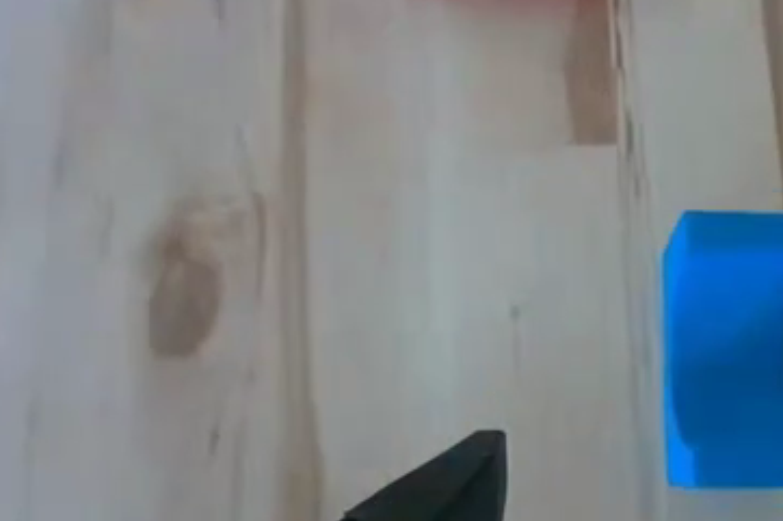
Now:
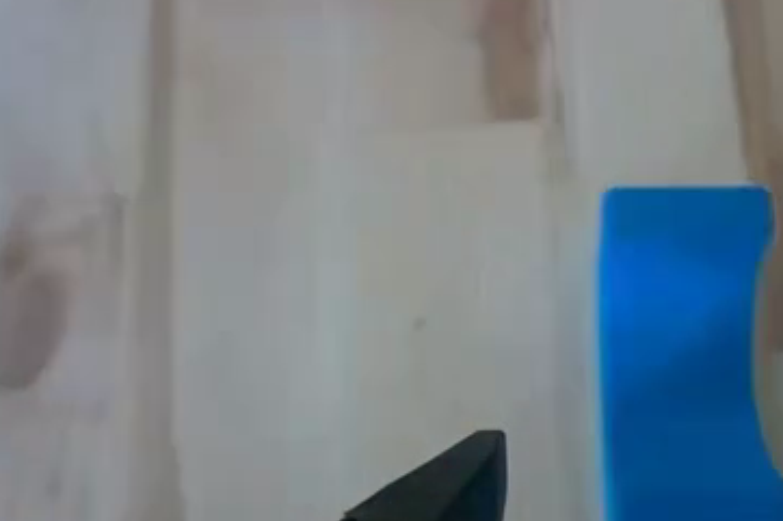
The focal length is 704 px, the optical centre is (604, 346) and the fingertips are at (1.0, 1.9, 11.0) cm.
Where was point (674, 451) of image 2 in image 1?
[729, 419]
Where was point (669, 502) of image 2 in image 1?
[722, 459]
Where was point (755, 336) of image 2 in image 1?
out of view
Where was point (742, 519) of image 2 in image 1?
[781, 474]
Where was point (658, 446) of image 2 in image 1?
[717, 415]
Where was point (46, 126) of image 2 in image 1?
[197, 132]
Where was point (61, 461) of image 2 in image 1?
[220, 414]
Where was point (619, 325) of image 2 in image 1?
[684, 323]
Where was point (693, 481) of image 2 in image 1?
[744, 442]
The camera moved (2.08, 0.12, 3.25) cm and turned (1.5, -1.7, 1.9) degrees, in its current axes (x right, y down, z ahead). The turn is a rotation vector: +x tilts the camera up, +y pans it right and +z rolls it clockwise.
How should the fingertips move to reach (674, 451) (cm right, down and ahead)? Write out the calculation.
Match in image 1: (729, 419)
Lens distortion: small
Corrected for the turn = (729, 419) rotated by (-1.5, 1.7, -1.9) degrees = (754, 434)
Disparity in x = 754 - 674 = 80 px
Pixels from centre = 754 - 604 = 150 px
Depth = (focal length · move right - pixels from centre · move ahead) / disparity = (704 · 2.08 - 150 · 3.25) / 80 = (1464.32 - 487.5) / 80 = 976.82 / 80 = 12.2 cm
Right of the camera = (x - centre x) · depth / focal length = (674 - 604) · 12.2 / 704 = 1.2 cm
Down from the camera = (y - centre y) · depth / focal length = (451 - 346) · 12.2 / 704 = 1.8 cm
From the fingertips = (right, down, depth) - fingertips = (1.2, 1.8, 12.2) - (1.0, 1.9, 11.0) = (0.2, -0.1, 1.2) cm
Is that point where the fingertips would close? maybe
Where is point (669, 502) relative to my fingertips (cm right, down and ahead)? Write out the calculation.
Match in image 1: (722, 459)
Lens distortion: small
Corrected for the turn = (722, 459) rotated by (-1.5, 1.7, -1.9) degrees = (748, 474)
Disparity in x = 748 - 669 = 79 px
Pixels from centre = 748 - 604 = 144 px
Depth = (focal length · move right - pixels from centre · move ahead) / disparity = (704 · 2.08 - 144 · 3.25) / 79 = (1464.32 - 468) / 79 = 996.32 / 79 = 12.6 cm
Right of the camera = (x - centre x) · depth / focal length = (669 - 604) · 12.6 / 704 = 1.2 cm
Down from the camera = (y - centre y) · depth / focal length = (502 - 346) · 12.6 / 704 = 2.8 cm
From the fingertips = (right, down, depth) - fingertips = (1.2, 2.8, 12.6) - (1.0, 1.9, 11.0) = (0.2, 0.9, 1.6) cm
Is that point where the fingertips would close? maybe
